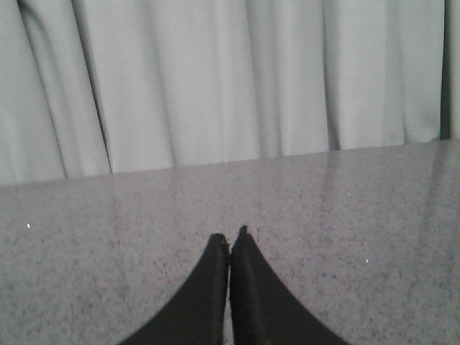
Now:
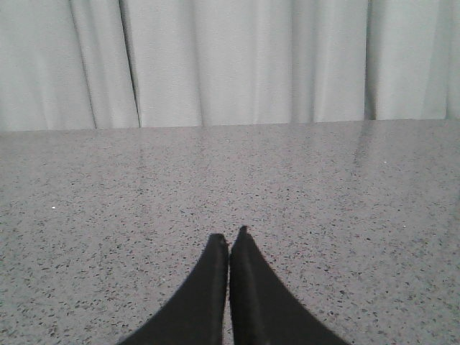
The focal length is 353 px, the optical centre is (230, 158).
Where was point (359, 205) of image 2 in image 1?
[326, 241]
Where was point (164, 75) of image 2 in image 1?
[134, 120]
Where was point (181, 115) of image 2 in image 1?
[152, 158]
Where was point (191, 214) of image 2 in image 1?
[164, 266]
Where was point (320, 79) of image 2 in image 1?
[284, 115]
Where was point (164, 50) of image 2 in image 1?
[132, 97]
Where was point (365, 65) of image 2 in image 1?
[325, 100]
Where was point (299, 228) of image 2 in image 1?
hidden
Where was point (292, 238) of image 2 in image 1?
hidden
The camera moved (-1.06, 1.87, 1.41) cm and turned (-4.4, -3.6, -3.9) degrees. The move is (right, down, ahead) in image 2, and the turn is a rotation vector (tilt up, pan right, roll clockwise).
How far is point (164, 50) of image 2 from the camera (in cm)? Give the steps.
Match in image 1: (132, 97)
Lens distortion: small
Corrected for the turn = (132, 97) rotated by (4.4, 3.6, 3.9) degrees = (159, 64)
Shift in y = 64 - 50 = 14 px
Pixels from centre = 64 - 158 = -94 px
Depth = (focal length * move down - pixels from centre * move ahead) / shift = (353 * 1.87 - (-94) * 1.41) / 14 = (660.11 - (-132.54)) / 14 = 792.65 / 14 = 56.6 cm
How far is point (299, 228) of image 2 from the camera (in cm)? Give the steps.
Match in image 1: hidden, so can't triangulate
Depth by eye ~ 30.9 cm
